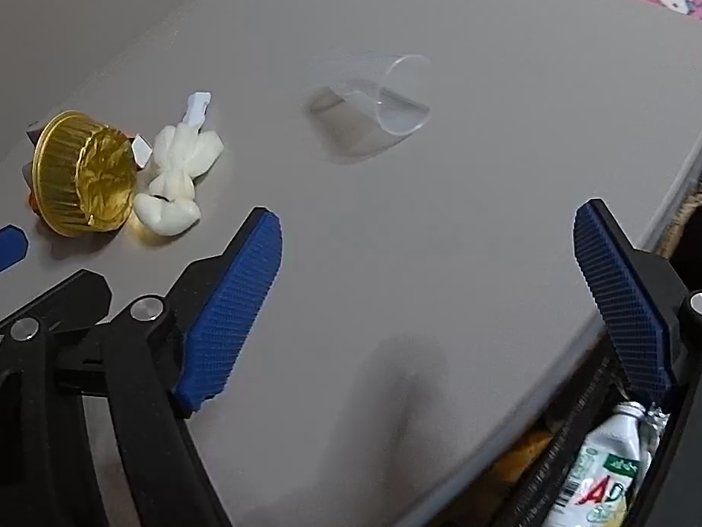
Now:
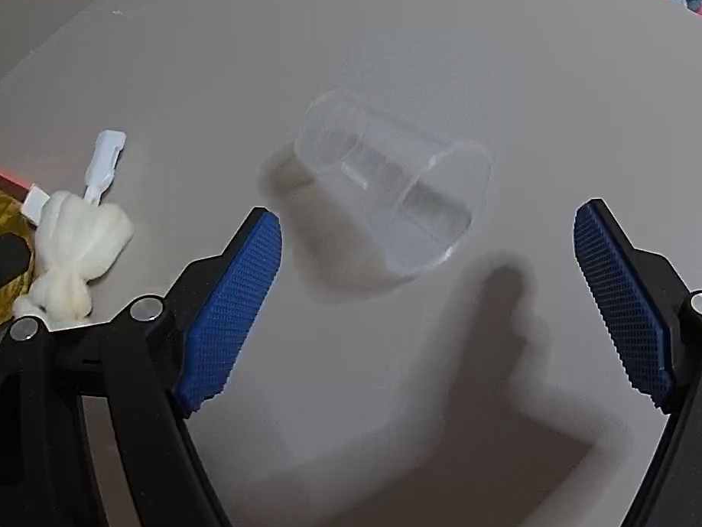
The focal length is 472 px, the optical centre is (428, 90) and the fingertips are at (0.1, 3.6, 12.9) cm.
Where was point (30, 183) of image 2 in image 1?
[133, 135]
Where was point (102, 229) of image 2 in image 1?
[203, 144]
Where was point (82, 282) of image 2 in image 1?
[189, 178]
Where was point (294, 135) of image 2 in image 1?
[321, 83]
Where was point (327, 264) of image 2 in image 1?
[348, 144]
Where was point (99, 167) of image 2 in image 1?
[193, 115]
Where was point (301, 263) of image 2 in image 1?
[328, 147]
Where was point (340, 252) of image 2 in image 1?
[358, 135]
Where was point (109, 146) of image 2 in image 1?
[199, 101]
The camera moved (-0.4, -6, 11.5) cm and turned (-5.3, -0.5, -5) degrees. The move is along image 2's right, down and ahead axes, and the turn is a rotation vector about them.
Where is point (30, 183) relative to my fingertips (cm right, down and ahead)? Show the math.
In image 1: (133, 135)
Lens distortion: too large to triangulate
Depth: about 17.2 cm
Right of the camera: about -20.2 cm
Down from the camera: about 4.7 cm
From the fingertips = (right, down, depth) - fingertips = (-20.2, 4.7, 17.2) - (0.1, 3.6, 12.9) = (-20.3, 1.1, 4.3) cm
Would closing now pinch that exact spot? no
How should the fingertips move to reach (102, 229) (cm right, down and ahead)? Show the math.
In image 1: (203, 144)
Lens distortion: too large to triangulate
Depth: about 15.1 cm
Right of the camera: about -13.2 cm
Down from the camera: about 5.6 cm
From the fingertips = (right, down, depth) - fingertips = (-13.2, 5.6, 15.1) - (0.1, 3.6, 12.9) = (-13.3, 2.0, 2.2) cm
Would closing now pinch that exact spot? no
